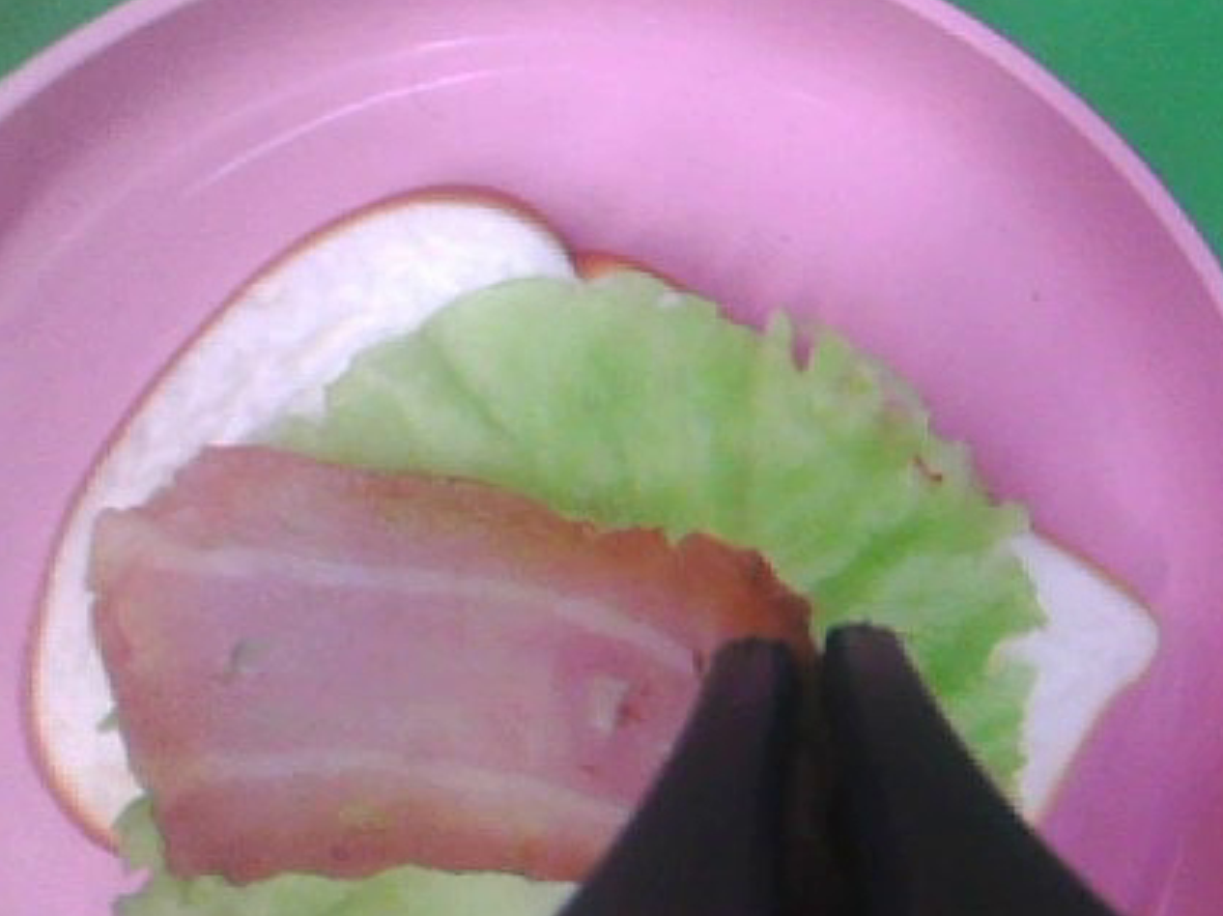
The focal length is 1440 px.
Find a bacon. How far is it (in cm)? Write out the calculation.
Location: (378, 671)
Edge pixels: (449, 479), (449, 868)
Size in pixels = 868 - 479 = 389 px
True size: about 4.6 cm
Distance = focal length * true size / size in pixels = 1440 * 4.6 / 389 = 17.0 cm
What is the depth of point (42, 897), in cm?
18.3
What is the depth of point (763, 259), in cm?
21.6
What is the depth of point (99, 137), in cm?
18.0
